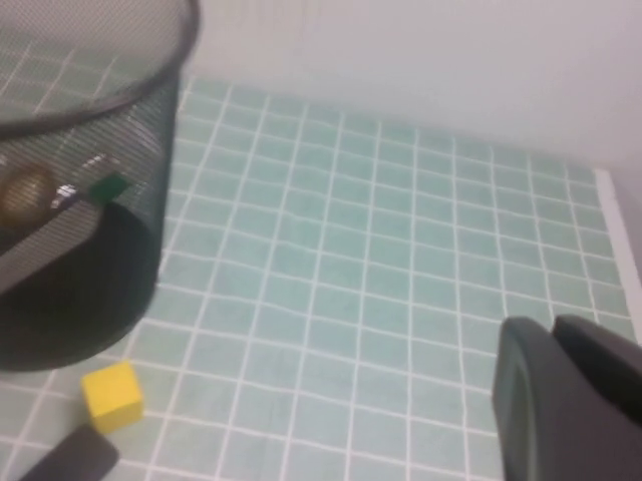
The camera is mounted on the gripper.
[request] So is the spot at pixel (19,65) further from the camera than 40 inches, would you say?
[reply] Nope
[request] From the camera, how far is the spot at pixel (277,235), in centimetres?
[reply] 65.5 centimetres
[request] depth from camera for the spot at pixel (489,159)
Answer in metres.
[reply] 0.796 metres
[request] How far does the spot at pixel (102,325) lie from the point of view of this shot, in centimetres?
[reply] 49.6 centimetres
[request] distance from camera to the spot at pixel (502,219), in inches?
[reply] 28.2 inches
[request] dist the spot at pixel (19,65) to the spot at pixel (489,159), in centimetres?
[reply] 57.0 centimetres
